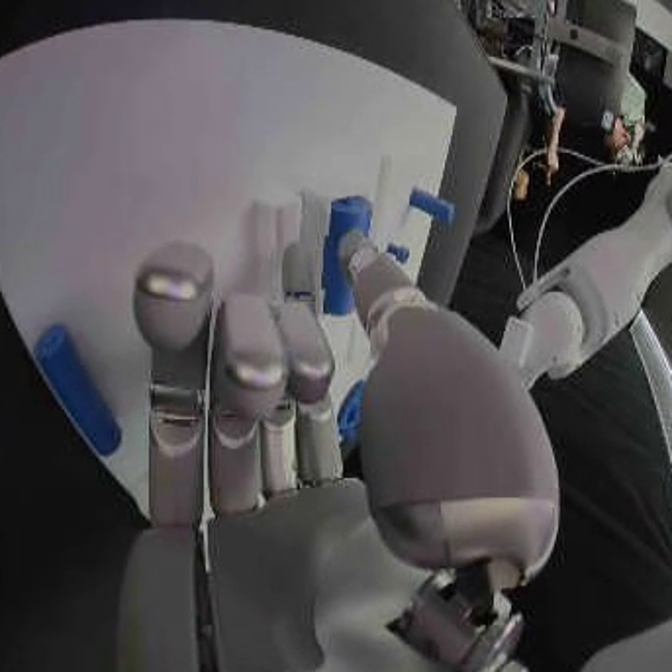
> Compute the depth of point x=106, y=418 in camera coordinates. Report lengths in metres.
Around 0.083 m
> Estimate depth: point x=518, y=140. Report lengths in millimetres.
Around 1010 mm
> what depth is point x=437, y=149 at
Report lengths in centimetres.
Around 25.3 cm
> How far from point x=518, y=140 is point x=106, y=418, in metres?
Around 1.614 m
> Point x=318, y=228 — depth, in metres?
Around 0.148 m
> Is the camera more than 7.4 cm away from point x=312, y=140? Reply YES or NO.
YES
